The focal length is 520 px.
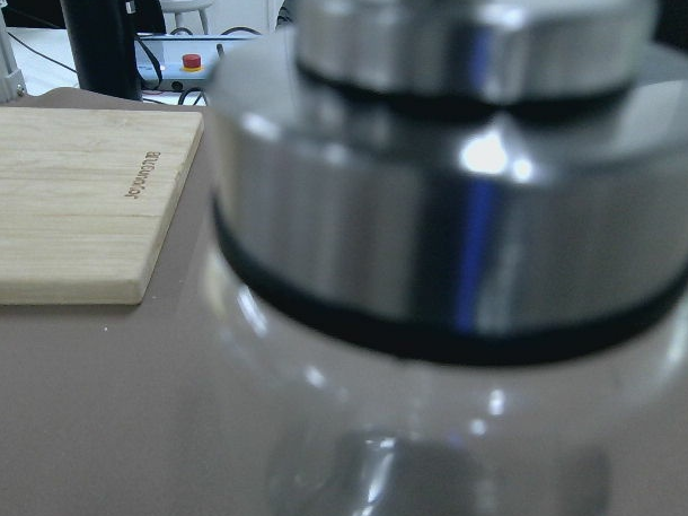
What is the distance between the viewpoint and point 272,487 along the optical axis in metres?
0.202

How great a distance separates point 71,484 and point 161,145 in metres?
0.273

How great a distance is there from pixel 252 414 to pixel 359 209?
0.414 ft

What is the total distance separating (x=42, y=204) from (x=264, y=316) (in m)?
0.167

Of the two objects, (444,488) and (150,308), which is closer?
(444,488)

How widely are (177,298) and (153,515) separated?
0.122 meters

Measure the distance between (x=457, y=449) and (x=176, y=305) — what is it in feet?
0.531

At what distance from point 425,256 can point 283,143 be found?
0.110 meters

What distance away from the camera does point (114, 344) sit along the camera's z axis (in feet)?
0.844

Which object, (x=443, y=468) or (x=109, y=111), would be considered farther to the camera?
(x=109, y=111)

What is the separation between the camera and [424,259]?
0.972 feet

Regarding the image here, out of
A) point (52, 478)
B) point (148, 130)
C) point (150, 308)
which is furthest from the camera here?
point (148, 130)

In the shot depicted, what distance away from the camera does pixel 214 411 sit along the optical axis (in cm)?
22.9

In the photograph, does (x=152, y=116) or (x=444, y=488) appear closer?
(x=444, y=488)

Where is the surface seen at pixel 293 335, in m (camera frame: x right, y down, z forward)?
(-0.026, 0.040, 0.270)

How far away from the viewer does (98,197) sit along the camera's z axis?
13.29 inches

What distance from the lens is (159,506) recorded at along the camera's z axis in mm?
193

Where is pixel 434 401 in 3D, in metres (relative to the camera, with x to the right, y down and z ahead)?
(0.042, 0.066, 0.242)

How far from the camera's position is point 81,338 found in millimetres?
259

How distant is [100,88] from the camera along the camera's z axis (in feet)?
2.072

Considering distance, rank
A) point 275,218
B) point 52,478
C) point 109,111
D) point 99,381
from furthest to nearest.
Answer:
point 109,111
point 275,218
point 99,381
point 52,478

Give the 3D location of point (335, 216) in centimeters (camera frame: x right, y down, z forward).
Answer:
(-0.5, -2.4, 29.6)

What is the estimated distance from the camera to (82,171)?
0.364 meters
